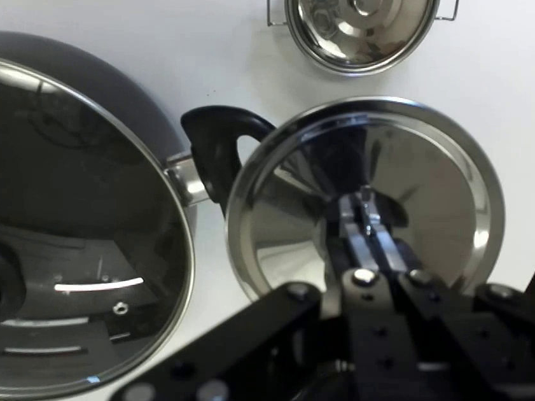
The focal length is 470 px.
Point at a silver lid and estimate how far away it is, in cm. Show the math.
Position in the image: (360, 16)
Edge pixels: (288, 25), (430, 25)
Size in the image = 430 − 288 = 142 px
Actual size ≈ 9.3 cm
Distance = focal length × actual size ÷ size in the image = 470 × 9.3 ÷ 142 = 30.8 cm
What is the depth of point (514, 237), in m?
0.442
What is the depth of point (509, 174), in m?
0.411
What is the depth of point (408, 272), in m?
0.131
